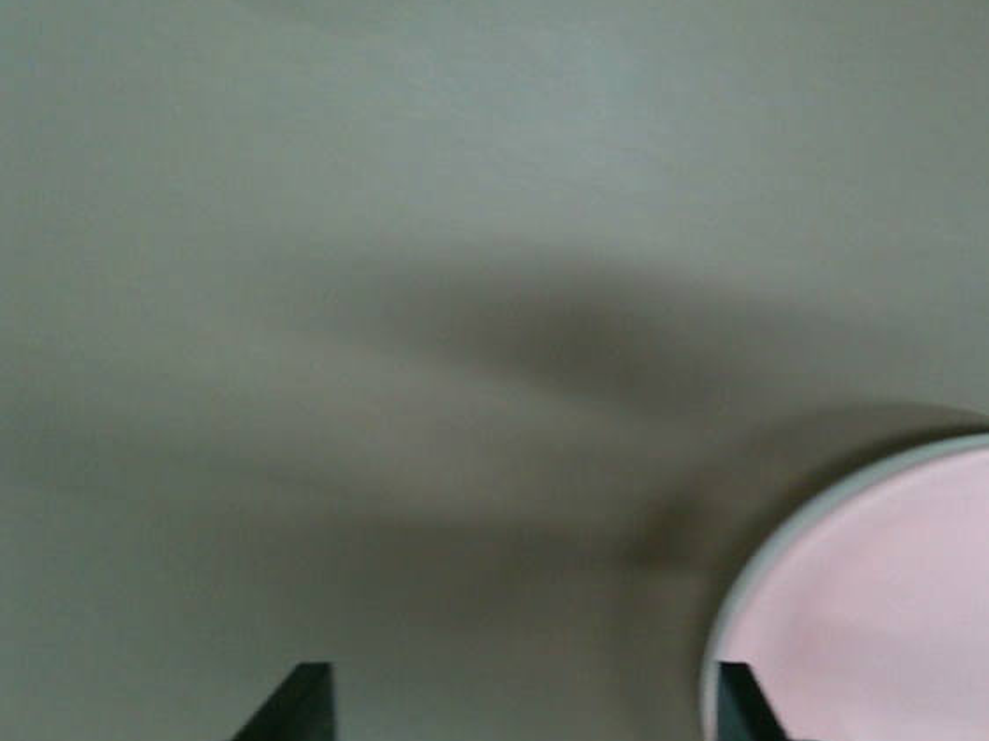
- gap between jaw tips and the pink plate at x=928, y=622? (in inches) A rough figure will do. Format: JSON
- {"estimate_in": 7}
